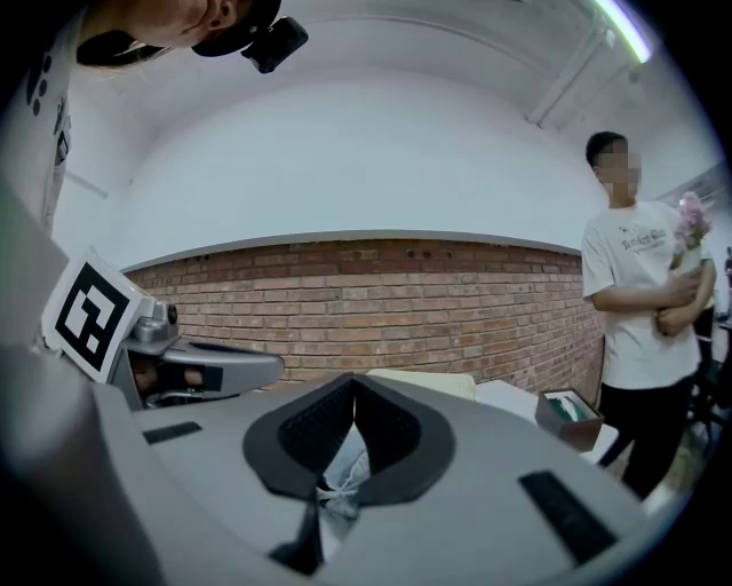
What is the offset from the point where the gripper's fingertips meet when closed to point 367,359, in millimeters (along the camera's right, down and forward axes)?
(38, 229, 590)

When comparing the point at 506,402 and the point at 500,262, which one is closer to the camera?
the point at 506,402

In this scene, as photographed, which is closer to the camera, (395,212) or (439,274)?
(395,212)

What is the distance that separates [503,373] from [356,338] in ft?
2.54

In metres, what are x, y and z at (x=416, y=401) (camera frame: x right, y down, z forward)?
(0.026, 0.049, 0.069)

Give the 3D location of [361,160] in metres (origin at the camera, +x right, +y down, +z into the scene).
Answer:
(0.008, -0.570, 0.640)

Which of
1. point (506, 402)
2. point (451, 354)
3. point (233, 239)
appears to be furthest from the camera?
point (451, 354)

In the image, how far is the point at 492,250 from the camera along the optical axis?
75.2 centimetres

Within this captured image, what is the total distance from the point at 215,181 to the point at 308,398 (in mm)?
1063

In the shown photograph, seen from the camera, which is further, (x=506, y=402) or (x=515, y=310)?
(x=515, y=310)

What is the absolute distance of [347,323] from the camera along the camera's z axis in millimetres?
715

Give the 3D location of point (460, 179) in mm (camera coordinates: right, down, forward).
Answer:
(463, -526, 649)

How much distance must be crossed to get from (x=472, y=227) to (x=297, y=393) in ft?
2.66

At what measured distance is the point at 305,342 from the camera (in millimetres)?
705

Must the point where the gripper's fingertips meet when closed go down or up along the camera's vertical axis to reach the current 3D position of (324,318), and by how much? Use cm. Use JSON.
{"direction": "down", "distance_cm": 5.7}

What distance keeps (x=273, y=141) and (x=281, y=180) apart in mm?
278

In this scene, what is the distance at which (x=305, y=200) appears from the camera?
61.8 centimetres

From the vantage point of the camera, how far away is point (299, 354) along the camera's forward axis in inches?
27.53

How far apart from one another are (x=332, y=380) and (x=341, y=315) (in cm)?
62.5

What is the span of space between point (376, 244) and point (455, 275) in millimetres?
393

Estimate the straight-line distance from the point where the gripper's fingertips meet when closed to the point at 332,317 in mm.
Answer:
624

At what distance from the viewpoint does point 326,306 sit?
2.374 ft

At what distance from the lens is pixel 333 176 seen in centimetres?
62.9

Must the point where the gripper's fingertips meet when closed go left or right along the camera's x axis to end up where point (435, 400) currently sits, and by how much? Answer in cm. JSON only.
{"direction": "right", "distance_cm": 4.2}

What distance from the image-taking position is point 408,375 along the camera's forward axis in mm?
576

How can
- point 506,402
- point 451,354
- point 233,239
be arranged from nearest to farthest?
point 506,402 < point 233,239 < point 451,354

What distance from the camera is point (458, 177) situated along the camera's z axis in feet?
2.13
